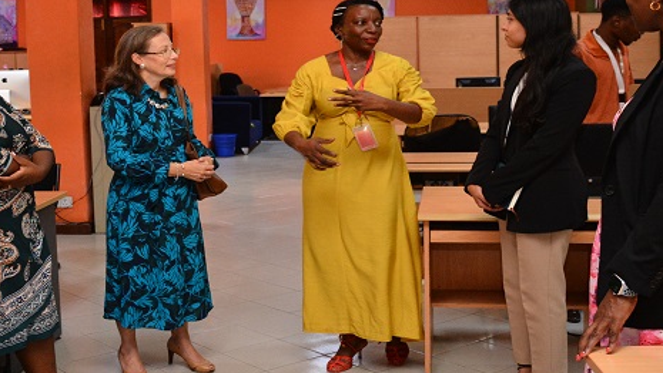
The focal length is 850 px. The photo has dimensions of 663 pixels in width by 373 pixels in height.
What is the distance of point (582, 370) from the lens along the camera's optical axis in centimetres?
396

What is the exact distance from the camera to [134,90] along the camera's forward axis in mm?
3565

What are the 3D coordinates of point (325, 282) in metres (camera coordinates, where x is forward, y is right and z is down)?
(3.84, -0.03, 0.43)

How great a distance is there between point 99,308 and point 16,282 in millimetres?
1993

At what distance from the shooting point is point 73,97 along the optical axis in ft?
21.6

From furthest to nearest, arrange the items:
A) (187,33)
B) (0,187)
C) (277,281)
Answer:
(187,33), (277,281), (0,187)

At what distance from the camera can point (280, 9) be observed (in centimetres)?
1476

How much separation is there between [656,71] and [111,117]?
2.29m

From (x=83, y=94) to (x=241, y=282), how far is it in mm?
2219

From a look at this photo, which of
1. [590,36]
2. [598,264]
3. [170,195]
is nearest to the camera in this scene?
[598,264]

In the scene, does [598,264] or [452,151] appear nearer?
[598,264]

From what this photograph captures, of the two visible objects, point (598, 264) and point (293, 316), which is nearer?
point (598, 264)

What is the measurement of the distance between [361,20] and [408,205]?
2.76ft

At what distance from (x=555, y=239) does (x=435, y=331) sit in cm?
138

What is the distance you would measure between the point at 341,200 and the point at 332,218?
96 mm

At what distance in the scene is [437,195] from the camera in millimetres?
4116

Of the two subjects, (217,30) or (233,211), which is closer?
(233,211)

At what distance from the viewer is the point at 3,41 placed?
14.9 m

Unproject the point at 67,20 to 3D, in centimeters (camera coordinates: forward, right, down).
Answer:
(645, -206, -129)

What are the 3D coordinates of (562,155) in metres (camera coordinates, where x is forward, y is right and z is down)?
(3.23, 0.85, -0.12)

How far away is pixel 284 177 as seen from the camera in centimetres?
990

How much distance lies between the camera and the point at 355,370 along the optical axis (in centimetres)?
395

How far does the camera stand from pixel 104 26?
14.9 m
